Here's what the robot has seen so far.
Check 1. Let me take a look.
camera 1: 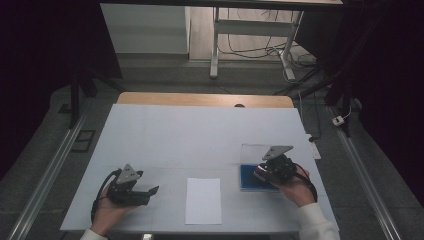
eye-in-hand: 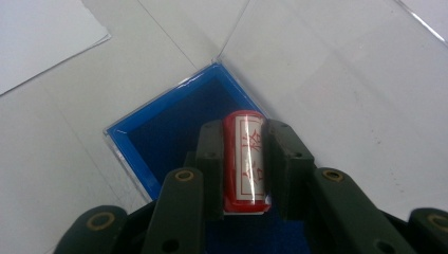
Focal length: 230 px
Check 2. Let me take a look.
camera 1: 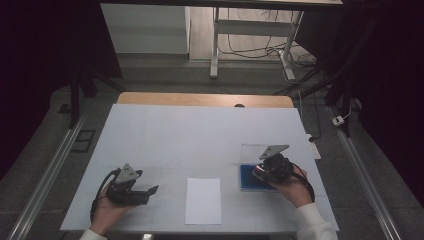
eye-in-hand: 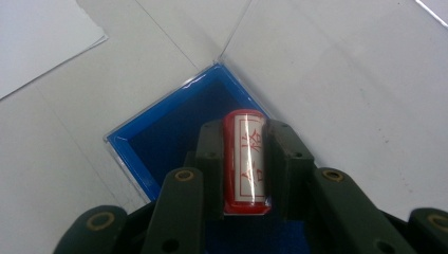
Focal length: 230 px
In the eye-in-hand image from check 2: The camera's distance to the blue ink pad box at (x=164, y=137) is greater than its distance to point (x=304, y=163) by 2 inches.
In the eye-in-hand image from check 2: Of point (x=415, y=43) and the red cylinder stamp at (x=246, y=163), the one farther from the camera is point (x=415, y=43).
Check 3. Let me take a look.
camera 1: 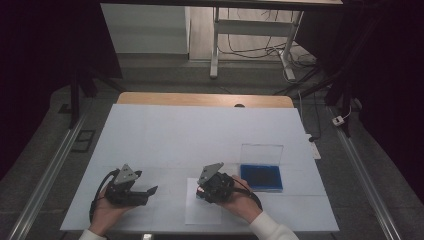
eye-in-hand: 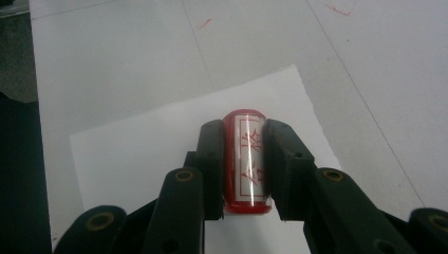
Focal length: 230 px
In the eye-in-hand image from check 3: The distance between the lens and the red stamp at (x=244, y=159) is 4 inches.
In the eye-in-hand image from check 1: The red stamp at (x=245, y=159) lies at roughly 4 inches from the camera.
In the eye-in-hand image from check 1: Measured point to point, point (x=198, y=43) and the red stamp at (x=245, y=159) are 5 inches apart.
